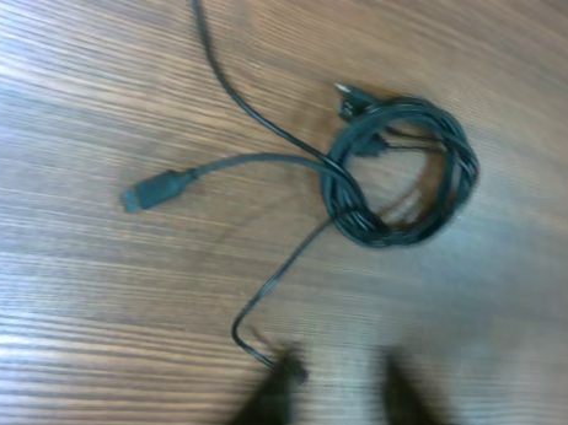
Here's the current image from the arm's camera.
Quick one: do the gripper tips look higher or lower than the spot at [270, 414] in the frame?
higher
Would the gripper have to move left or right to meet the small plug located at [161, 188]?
left
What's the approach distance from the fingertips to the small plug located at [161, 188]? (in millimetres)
123
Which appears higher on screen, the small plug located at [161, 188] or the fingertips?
the small plug located at [161, 188]
